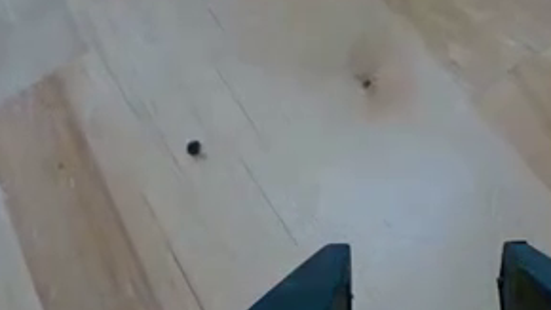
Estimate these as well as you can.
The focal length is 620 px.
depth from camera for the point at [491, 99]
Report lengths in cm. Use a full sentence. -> The depth of the point at [491, 99] is 16.6 cm.
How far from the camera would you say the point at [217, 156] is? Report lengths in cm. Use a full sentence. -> The camera is separated from the point at [217, 156] by 18.4 cm.
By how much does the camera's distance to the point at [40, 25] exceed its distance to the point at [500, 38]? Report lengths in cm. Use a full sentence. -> The offset in depth of the point at [40, 25] relative to the point at [500, 38] is 5.6 cm.
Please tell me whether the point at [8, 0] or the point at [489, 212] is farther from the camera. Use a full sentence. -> For the point at [8, 0] versus the point at [489, 212], the deeper object is the point at [8, 0].
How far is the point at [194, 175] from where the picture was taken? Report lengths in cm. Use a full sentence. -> Along the camera's viewing axis, the point at [194, 175] is 18.4 cm out.
